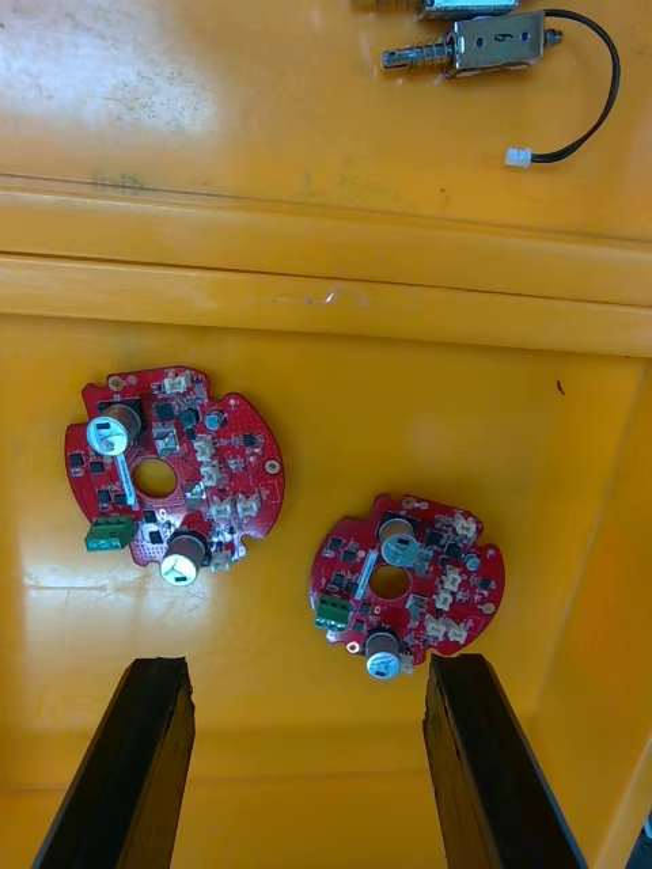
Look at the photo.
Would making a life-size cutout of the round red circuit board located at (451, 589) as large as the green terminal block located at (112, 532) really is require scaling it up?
No.
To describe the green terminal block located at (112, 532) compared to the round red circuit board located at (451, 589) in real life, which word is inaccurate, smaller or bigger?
Bigger.
